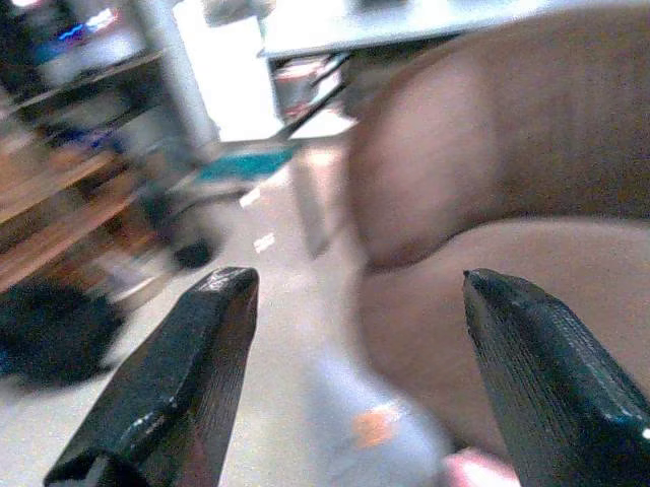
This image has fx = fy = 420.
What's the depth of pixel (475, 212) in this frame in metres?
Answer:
0.843 meters
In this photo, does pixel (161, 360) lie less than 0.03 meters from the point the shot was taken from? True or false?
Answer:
false
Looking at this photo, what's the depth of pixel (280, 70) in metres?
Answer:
1.123 meters
